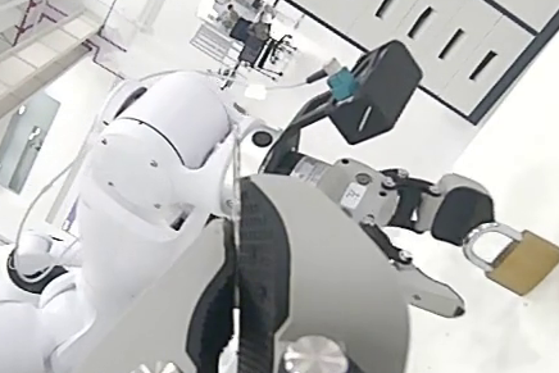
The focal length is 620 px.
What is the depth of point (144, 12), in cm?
614.2
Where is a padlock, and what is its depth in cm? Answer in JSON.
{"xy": [523, 263], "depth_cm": 41.5}
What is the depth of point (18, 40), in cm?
632.5
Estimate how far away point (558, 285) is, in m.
0.399
